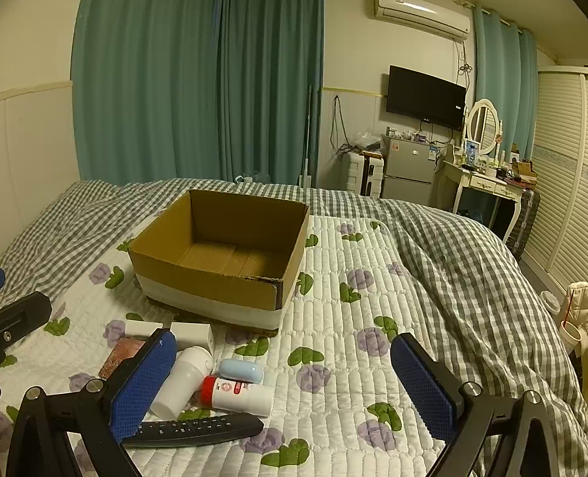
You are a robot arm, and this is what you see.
How far does the camera sit from the white bottle at pixel (183, 380), in centimeters? Return JSON. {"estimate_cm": 22.2}
Check if the spot at pixel (95, 257) is closer to camera than the white charger at pixel (193, 332). Return JSON. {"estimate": false}
Which of the two, the black remote at pixel (197, 430) or the floral mat at pixel (339, 395), is further from the camera? Return JSON. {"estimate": "floral mat"}
What depth does the camera see the pale blue capsule at pixel (241, 370) at, in centimeters? Return JSON. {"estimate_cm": 26.1}
